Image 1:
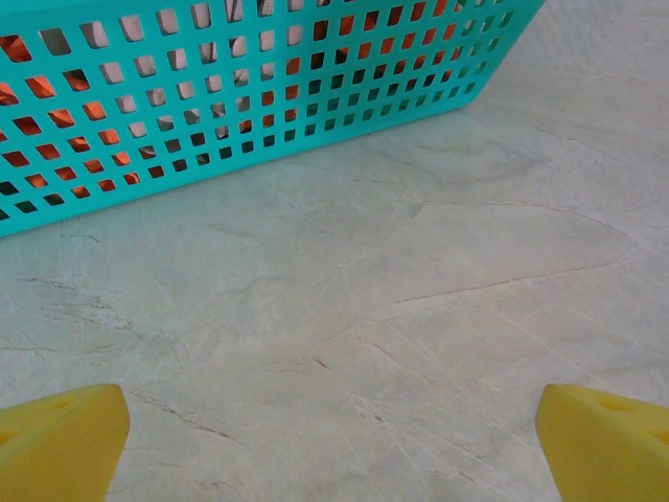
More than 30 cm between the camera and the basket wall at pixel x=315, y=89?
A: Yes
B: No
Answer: B
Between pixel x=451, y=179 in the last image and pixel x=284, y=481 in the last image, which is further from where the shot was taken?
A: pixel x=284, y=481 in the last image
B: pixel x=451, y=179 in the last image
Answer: B
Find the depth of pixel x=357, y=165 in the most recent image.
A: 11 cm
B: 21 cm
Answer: B
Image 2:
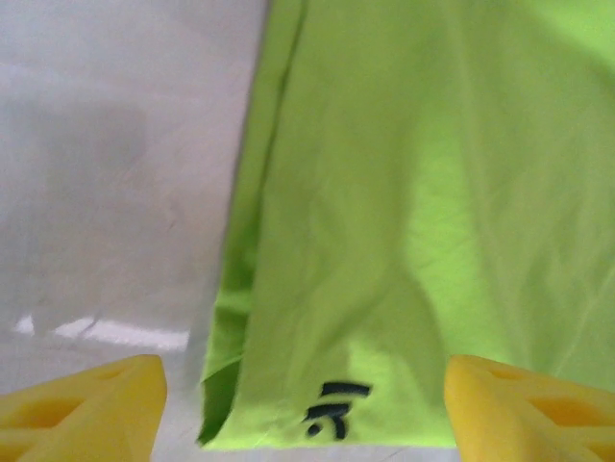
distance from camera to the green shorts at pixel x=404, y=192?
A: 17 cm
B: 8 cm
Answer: A
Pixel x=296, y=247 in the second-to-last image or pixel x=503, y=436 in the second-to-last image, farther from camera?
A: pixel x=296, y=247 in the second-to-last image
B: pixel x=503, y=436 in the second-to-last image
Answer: A
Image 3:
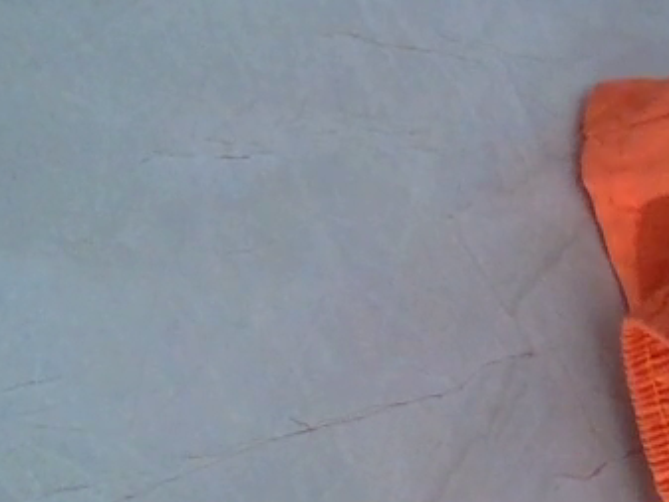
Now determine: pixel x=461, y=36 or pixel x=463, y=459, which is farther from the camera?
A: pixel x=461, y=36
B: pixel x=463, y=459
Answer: A
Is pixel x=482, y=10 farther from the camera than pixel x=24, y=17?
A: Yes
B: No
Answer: A
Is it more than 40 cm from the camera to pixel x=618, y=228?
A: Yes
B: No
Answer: B
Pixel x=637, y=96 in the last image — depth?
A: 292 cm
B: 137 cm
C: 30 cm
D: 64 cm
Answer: C
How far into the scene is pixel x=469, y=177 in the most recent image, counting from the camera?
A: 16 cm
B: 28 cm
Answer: B
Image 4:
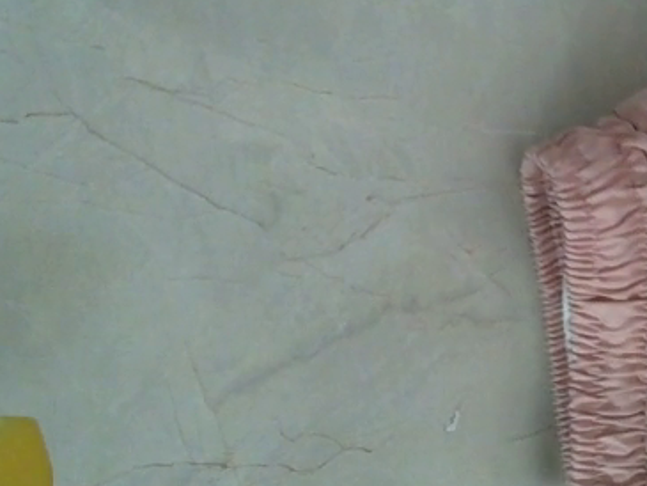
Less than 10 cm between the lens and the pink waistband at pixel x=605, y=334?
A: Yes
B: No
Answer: B
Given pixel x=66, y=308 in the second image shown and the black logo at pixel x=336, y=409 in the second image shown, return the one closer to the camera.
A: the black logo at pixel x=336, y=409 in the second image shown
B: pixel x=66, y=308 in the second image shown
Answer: B
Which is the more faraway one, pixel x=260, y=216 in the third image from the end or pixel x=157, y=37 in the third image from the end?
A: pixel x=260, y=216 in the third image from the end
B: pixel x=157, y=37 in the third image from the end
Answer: A
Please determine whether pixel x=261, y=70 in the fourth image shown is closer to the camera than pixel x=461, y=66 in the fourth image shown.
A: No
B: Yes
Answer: B
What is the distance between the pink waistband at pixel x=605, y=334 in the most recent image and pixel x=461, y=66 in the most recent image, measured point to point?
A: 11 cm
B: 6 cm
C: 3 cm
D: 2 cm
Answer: A
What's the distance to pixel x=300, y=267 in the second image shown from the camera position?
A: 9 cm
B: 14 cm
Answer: B
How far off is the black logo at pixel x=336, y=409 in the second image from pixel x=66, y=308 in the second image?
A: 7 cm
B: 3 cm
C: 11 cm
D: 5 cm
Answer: C
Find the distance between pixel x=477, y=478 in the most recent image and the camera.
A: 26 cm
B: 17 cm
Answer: A
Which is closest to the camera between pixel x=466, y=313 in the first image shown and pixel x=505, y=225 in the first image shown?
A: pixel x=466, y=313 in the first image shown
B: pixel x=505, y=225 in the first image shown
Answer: A
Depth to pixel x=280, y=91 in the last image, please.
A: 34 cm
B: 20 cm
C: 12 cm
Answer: B
